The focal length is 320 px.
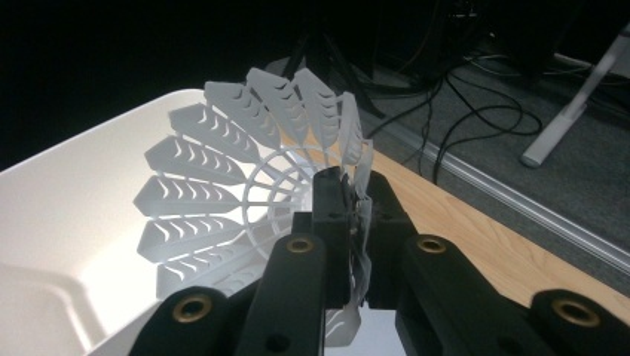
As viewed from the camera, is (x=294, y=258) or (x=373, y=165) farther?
(x=373, y=165)

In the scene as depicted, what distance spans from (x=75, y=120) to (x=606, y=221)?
180.1 cm

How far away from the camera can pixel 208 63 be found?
128.2cm

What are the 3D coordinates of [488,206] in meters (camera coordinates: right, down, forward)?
(0.612, 0.104, 1.132)

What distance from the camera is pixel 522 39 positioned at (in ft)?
4.564

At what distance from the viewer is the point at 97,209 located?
12.95 inches

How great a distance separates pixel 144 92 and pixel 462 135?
4.176ft

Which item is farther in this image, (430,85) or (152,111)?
(430,85)

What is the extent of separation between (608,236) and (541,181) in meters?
0.257

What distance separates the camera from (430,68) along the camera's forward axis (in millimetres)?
1466

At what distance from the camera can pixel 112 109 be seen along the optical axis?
112.7 centimetres

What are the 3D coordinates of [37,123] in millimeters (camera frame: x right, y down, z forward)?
(-855, -166, 992)

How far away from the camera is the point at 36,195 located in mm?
281

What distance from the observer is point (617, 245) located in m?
1.017

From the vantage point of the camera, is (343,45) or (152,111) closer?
(152,111)

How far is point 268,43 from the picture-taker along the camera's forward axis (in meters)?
1.425

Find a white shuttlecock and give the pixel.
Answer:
[245,200]

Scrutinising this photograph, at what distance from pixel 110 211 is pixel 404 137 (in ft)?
4.007
